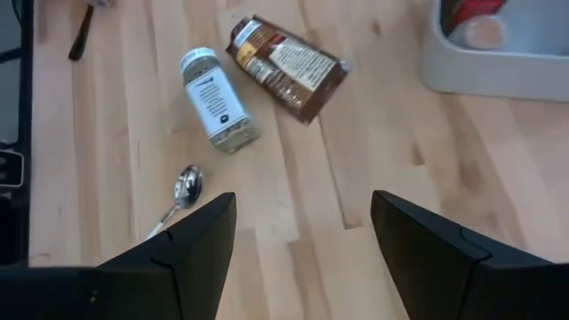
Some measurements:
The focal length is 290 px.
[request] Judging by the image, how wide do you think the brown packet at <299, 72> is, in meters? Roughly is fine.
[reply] Probably around 0.07 m.
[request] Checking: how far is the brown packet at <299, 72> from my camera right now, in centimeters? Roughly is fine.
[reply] 31 cm or so.
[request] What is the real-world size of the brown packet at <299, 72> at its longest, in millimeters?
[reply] Roughly 121 mm.
